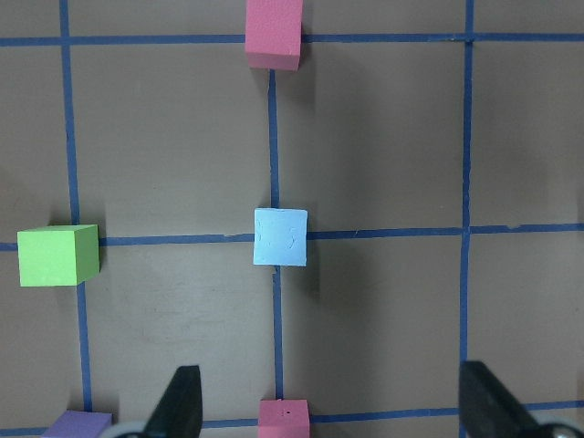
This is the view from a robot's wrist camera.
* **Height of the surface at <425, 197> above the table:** 0 millimetres
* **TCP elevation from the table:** 367 millimetres
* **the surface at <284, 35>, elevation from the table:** 50 millimetres
